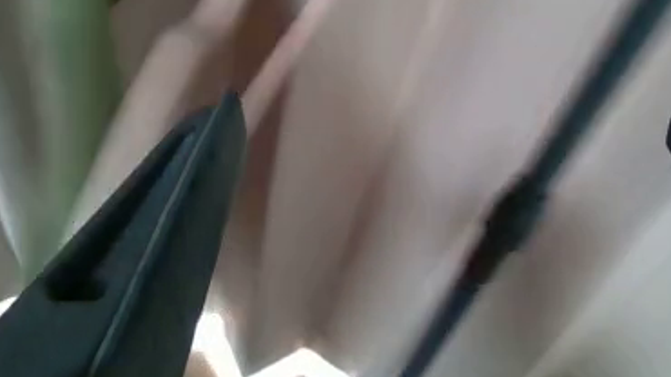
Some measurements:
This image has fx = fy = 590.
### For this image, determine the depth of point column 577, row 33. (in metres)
0.519

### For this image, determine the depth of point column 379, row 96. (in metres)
0.636

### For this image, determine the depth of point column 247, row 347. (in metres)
1.066

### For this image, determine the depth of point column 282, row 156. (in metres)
0.743

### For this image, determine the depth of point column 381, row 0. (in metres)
0.549

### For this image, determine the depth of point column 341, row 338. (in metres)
1.043

